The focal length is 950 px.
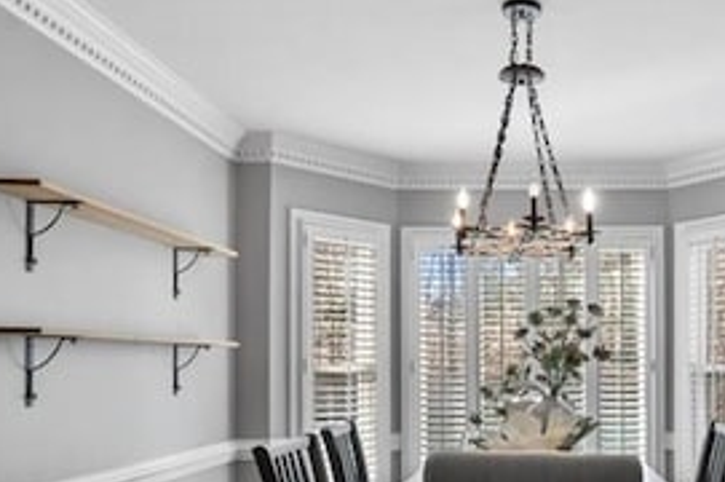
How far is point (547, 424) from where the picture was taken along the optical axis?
9.99 feet

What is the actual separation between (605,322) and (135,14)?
11.1ft

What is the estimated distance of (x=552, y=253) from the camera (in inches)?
130

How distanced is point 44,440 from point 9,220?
761mm

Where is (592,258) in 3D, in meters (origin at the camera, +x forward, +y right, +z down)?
(5.96, 1.48, 0.11)

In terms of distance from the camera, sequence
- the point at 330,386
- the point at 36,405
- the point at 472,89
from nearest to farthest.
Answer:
1. the point at 36,405
2. the point at 472,89
3. the point at 330,386

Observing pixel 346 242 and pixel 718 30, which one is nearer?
pixel 718 30

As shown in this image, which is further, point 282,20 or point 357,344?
point 357,344

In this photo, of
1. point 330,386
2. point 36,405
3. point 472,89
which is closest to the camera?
point 36,405

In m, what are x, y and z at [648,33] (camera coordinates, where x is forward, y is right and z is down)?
(3.70, 1.13, -0.82)

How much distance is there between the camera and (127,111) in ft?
14.2

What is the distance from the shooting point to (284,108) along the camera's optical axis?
5092mm

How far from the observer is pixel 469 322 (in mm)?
6075

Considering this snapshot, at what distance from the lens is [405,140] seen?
18.4 feet

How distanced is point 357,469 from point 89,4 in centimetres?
205

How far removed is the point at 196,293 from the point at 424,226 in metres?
1.72

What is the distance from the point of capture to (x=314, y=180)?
5818mm

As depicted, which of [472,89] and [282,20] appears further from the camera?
[472,89]

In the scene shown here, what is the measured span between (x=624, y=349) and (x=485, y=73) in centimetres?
239

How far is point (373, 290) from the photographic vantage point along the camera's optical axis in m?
6.04

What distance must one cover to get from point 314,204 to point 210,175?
0.73 meters

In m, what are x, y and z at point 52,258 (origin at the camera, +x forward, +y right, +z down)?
(3.67, -1.08, 0.08)

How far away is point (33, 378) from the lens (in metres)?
3.45
